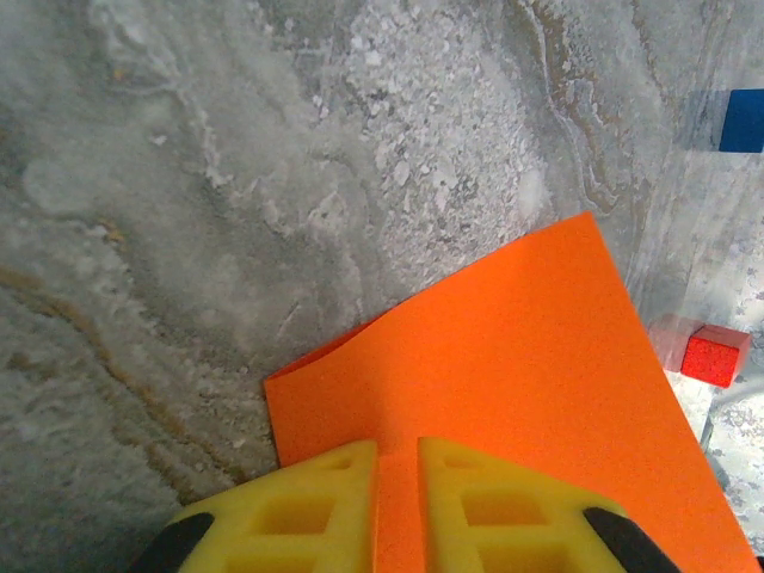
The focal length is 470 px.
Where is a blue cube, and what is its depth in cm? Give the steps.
Location: (740, 119)
Opposite edges: (741, 90), (741, 152)
Span in pixels = 152 - 90 = 62 px
Real span ≈ 3.2 cm
Depth = focal length × real span / span in pixels = 470 × 3.2 / 62 = 24.3 cm
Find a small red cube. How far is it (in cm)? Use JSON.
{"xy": [714, 355], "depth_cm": 32.0}
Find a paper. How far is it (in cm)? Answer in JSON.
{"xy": [513, 382], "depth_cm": 11.6}
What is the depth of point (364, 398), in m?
0.086
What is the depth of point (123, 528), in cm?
6.1
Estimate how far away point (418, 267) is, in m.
0.092
